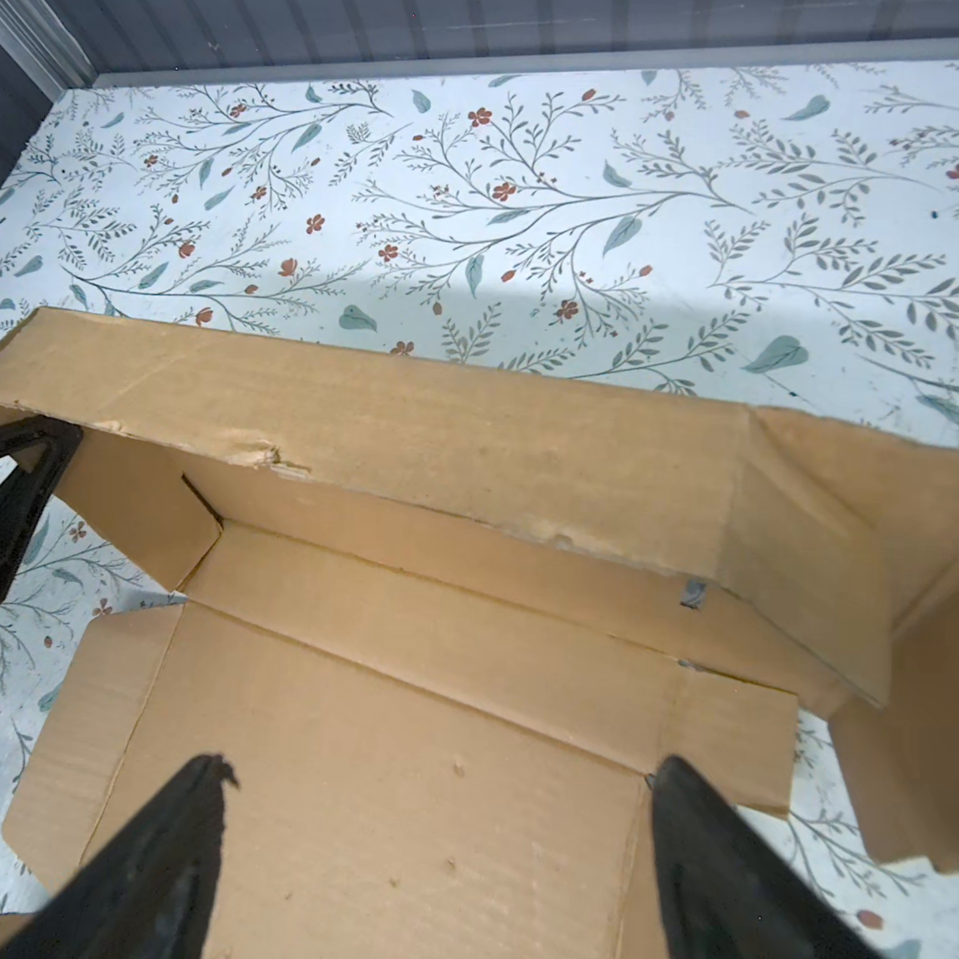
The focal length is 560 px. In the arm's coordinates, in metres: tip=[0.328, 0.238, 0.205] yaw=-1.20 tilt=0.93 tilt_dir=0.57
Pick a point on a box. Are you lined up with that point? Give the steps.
Box: pixel (579, 619)
Going straight down, the gripper lands at: (539, 761)
Error right in the picture ≈ 0.026 m
Error up in the picture ≈ 0.058 m
Picture right, in the arm's axes = (cos(yaw), sin(yaw)) = (cos(-1.20), sin(-1.20)) = (0.362, -0.932)
Picture up, in the arm's axes = (-sin(yaw), cos(yaw)) = (0.932, 0.362)
Move = error right · picture right + error up · picture up = 0.026 · (0.362, -0.932) + 0.058 · (0.932, 0.362) = (0.063, -0.003) m
New position = tip + move = (0.328, 0.238) + (0.063, -0.003) = (0.391, 0.235) m
Length of the move = √(0.063² + (-0.003)²) = 0.063 m
Lined up (within 0.02 m)? 0.063 ≥ 0.02, so no
